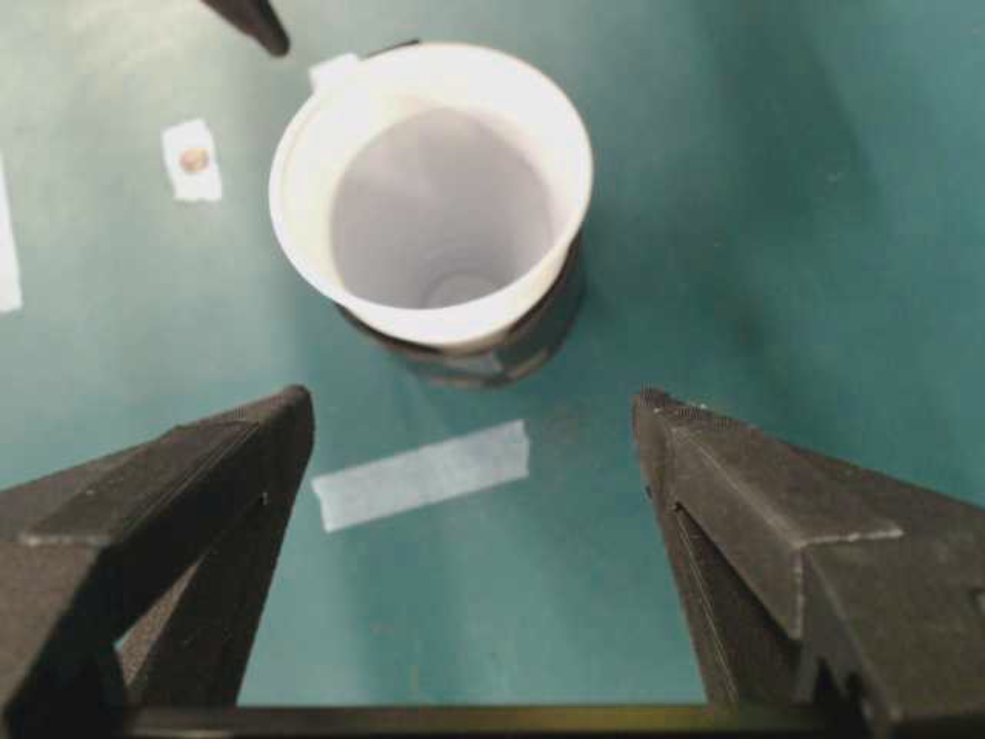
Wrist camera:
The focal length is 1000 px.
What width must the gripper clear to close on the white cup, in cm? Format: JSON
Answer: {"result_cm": 8}
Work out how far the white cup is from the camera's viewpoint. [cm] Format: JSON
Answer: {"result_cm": 29}
